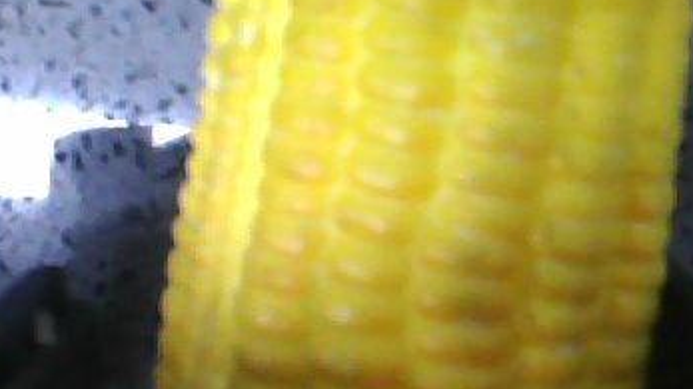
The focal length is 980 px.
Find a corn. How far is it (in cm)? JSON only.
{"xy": [418, 256], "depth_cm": 8.6}
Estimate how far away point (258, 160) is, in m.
0.091
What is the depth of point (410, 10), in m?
0.086
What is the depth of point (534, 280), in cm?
8.7
